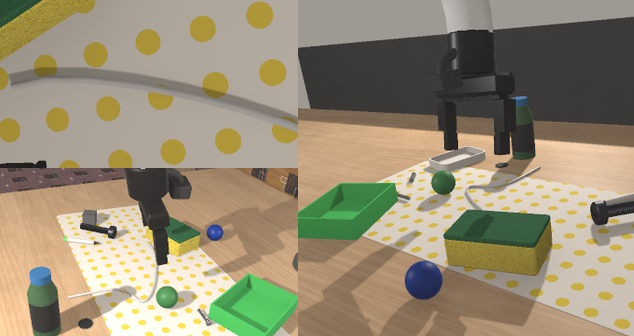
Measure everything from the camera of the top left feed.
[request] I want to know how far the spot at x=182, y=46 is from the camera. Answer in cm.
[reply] 18.1cm
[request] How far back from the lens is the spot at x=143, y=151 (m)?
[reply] 0.191m
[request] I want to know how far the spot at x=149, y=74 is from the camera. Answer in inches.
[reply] 7.3in
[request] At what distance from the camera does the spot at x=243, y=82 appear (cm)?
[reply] 17.3cm
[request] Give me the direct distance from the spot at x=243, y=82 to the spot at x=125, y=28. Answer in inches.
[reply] 2.7in
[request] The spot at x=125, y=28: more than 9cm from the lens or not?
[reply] yes
